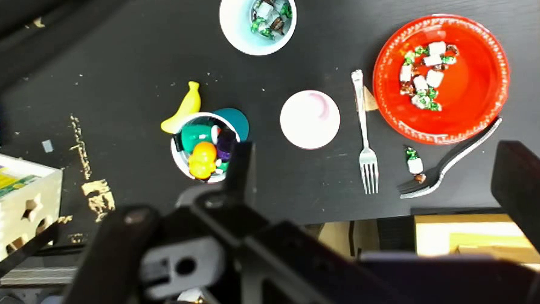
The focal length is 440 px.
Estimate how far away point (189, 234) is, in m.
0.111
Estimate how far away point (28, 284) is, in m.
0.737
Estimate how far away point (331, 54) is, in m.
0.663
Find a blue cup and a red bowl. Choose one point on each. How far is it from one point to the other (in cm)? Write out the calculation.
Blue cup: pixel (232, 17), depth ~ 58.6 cm
Red bowl: pixel (476, 82), depth ~ 63.0 cm
Gap in the image plane ~ 35.0 cm
Depth gap = 63.0 - 58.6 = 4.4 cm
Distance = sqrt(gap in the image plane**2 + depth gap**2) = sqrt(35.0**2 + 4.4**2) = 35.3 cm
